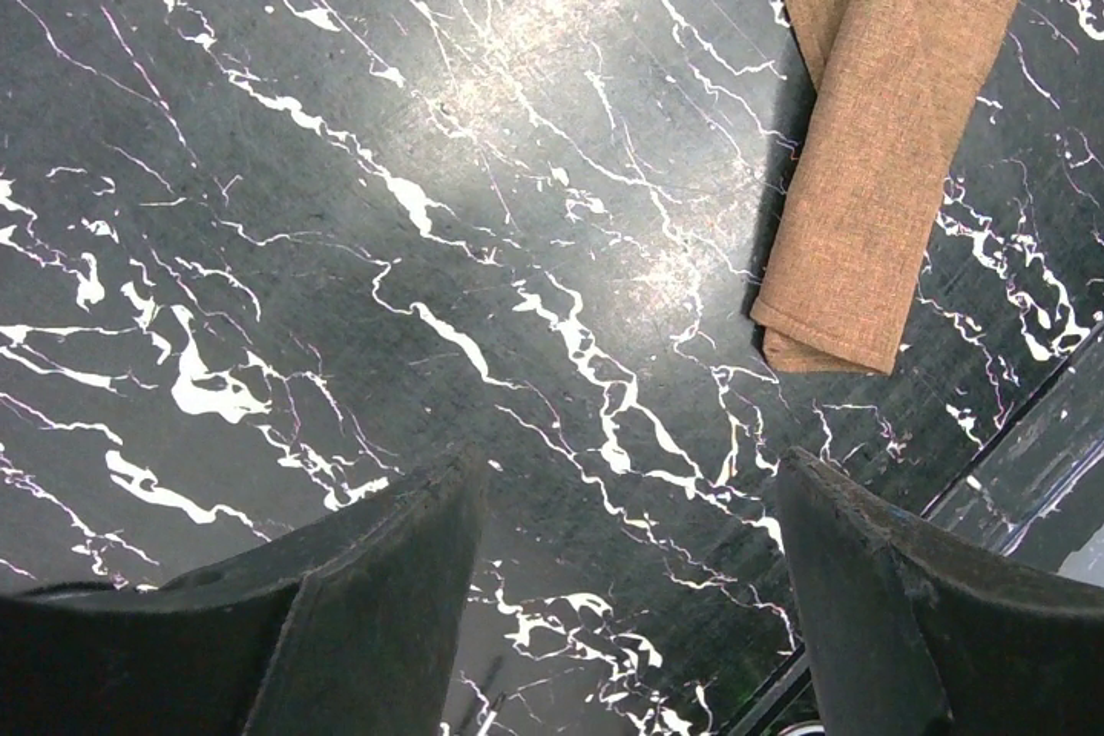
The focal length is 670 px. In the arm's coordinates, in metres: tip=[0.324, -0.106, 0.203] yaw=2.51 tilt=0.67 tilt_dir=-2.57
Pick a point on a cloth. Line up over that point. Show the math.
Cloth: pixel (900, 54)
Going straight down, the gripper lands at: (526, 314)
Error right in the image ≈ 0.168 m
Error up in the image ≈ 0.119 m
Image right, in the arm's axes = (cos(yaw), sin(yaw)) = (cos(2.51), sin(2.51)) = (-0.807, 0.590)
Image up, in the arm's axes = (-sin(yaw), cos(yaw)) = (-0.590, -0.807)
Move = error right × image right + error up × image up = 0.168 × (-0.807, 0.590) + 0.119 × (-0.590, -0.807) = (-0.206, 0.003) m
Target = tip + move = (0.324, -0.106) + (-0.206, 0.003) = (0.118, -0.103) m
Distance to move = √((-0.206)² + 0.003²) = 0.206 m
Lined up before moving (within 0.02 m)? 0.206 ≥ 0.02, so no
